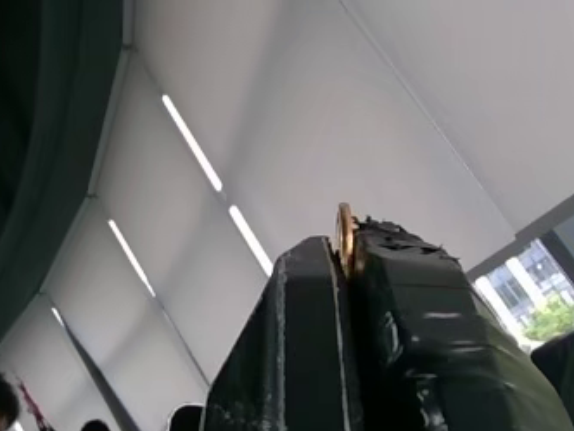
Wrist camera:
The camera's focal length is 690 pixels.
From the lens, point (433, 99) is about 119.7 cm away.
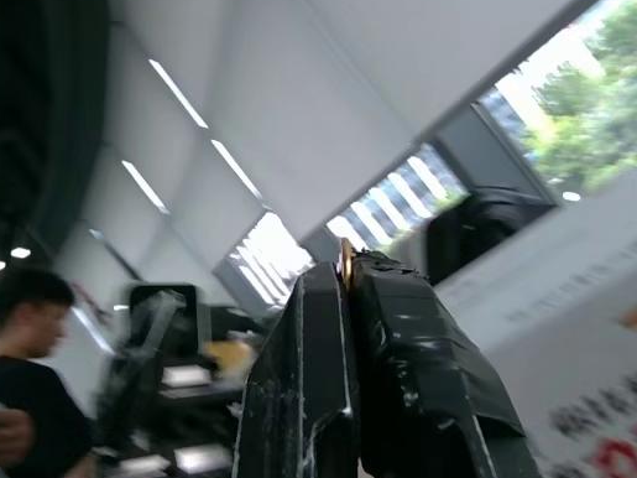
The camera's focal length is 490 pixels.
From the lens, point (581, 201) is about 26.3 cm away.
